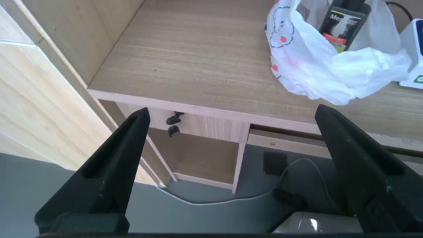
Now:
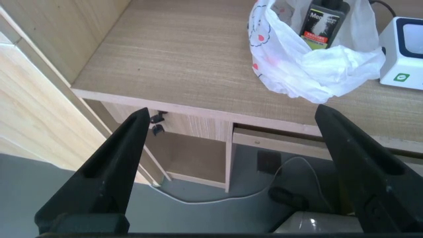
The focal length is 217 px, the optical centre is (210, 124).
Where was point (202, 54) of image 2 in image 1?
[218, 55]
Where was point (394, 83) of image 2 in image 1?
[413, 85]
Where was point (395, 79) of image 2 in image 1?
[415, 81]
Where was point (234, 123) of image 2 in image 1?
[251, 125]
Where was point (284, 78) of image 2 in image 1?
[306, 79]
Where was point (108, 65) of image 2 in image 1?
[124, 66]
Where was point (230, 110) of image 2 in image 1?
[249, 111]
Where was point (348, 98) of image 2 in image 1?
[368, 99]
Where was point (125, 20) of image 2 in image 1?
[138, 20]
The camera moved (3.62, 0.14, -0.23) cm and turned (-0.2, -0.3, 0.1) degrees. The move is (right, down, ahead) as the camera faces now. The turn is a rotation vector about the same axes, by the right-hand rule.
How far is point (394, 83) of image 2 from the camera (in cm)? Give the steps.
Same point in image 1: (413, 85)
Lens distortion: small
With the camera's turn undone = (413, 85) rotated by (0.2, 0.3, -0.1) degrees = (415, 84)
Shift in x = 415 − 394 = 21 px
Pixels from centre = 415 − 210 = 205 px
Depth = (focal length × move right − pixels from centre × move ahead) / shift = (217 × 3.62 − 205 × (-0.23)) / 21 = (785.54 − (-47.15)) / 21 = 832.69 / 21 = 39.7 cm
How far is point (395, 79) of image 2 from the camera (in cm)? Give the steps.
Same point in image 1: (415, 81)
Lens distortion: small
With the camera's turn undone = (415, 81) rotated by (0.2, 0.3, -0.1) degrees = (417, 80)
Shift in x = 417 − 395 = 22 px
Pixels from centre = 417 − 210 = 207 px
Depth = (focal length × move right − pixels from centre × move ahead) / shift = (217 × 3.62 − 207 × (-0.23)) / 22 = (785.54 − (-47.61)) / 22 = 833.15 / 22 = 37.9 cm
